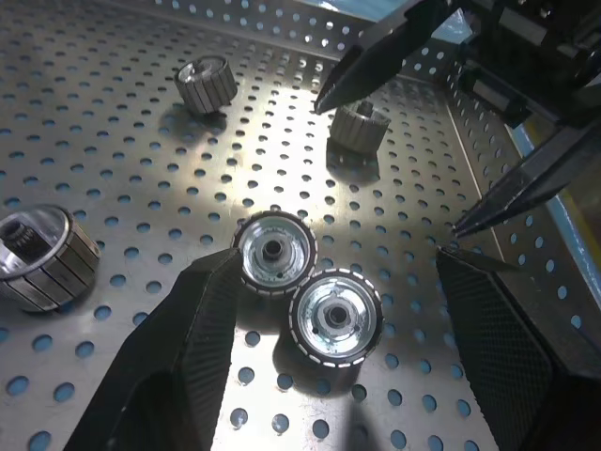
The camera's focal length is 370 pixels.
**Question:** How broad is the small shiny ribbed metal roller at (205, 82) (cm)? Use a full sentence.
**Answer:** A grasp on the small shiny ribbed metal roller at (205, 82) requires a jaw opening of about 3.4 centimetres.

